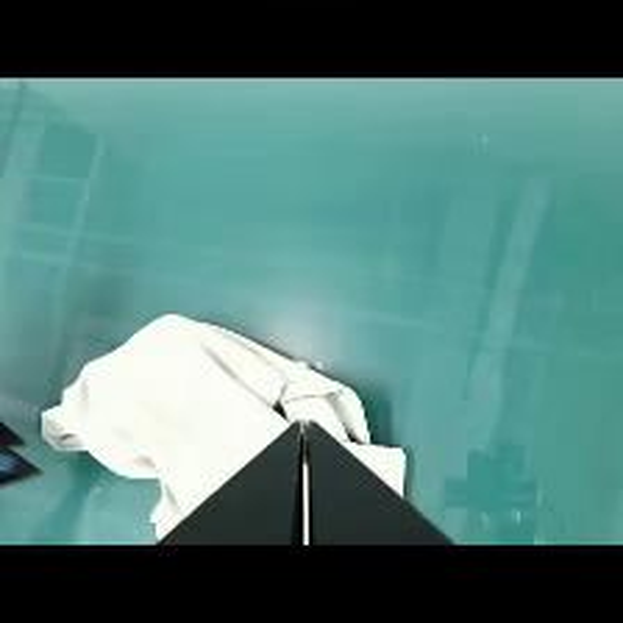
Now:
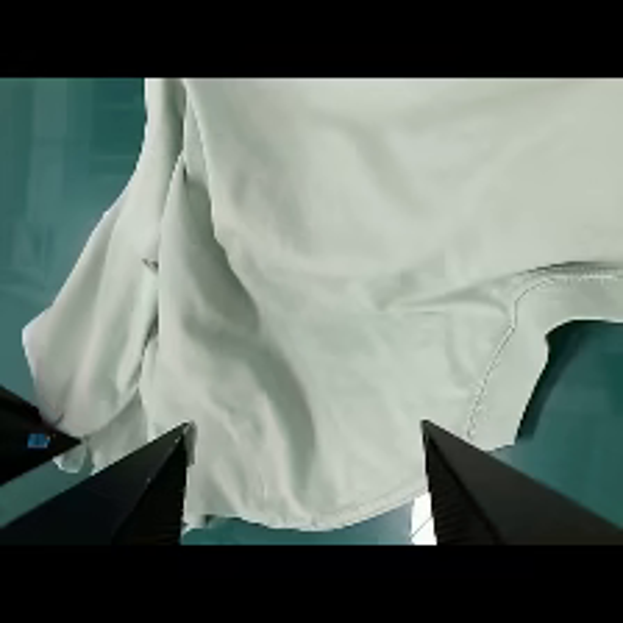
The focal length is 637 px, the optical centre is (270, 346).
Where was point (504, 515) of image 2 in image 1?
on the gripper
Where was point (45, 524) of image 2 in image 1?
on the gripper
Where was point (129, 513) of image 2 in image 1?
on the gripper
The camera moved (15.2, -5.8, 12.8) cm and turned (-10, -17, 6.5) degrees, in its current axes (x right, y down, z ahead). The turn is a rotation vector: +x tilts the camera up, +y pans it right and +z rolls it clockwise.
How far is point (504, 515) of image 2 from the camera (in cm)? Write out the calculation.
Same point in image 1: it moves with the camera, so can't triangulate
Depth by eye ~ 12.2 cm
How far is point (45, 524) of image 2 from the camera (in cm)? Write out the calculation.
Same point in image 1: it moves with the camera, so can't triangulate
Depth by eye ~ 10.9 cm
